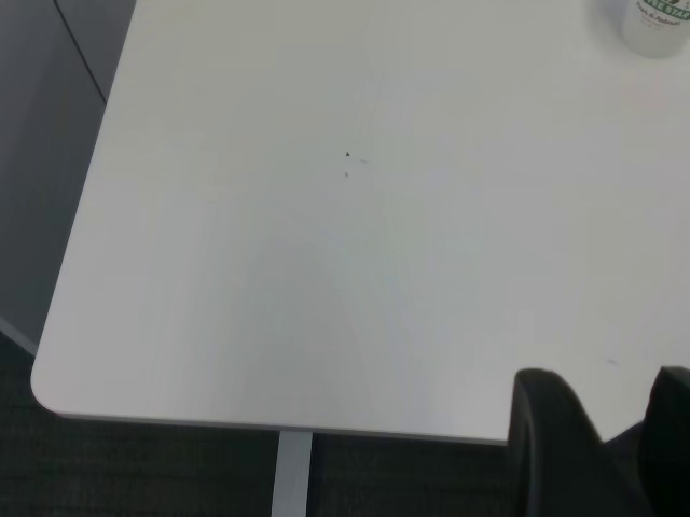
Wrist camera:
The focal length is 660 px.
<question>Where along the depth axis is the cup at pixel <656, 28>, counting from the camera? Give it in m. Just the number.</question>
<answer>0.578</answer>
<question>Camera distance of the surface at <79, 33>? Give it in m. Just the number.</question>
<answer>1.035</answer>
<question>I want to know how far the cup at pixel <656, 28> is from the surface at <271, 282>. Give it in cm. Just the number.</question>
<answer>39.8</answer>
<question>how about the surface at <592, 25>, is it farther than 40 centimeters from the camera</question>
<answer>yep</answer>
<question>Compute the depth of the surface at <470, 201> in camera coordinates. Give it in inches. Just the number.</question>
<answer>21.4</answer>
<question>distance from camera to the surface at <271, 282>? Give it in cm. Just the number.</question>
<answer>51.4</answer>
